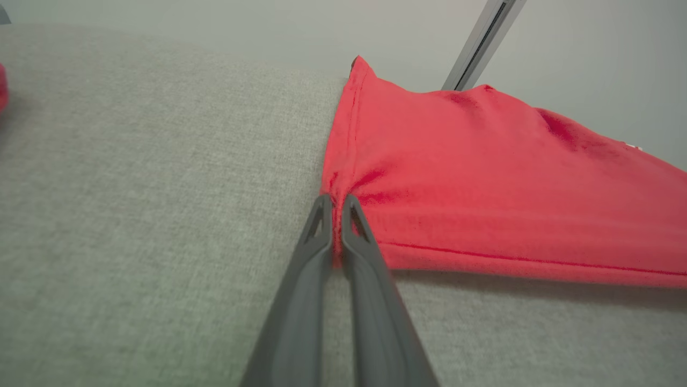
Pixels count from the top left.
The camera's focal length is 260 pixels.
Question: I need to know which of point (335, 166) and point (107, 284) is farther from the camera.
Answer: Point (335, 166).

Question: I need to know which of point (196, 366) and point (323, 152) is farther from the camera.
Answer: Point (323, 152).

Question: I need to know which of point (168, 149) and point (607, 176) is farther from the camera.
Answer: Point (607, 176).

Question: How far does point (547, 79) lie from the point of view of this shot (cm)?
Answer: 54.1 cm.

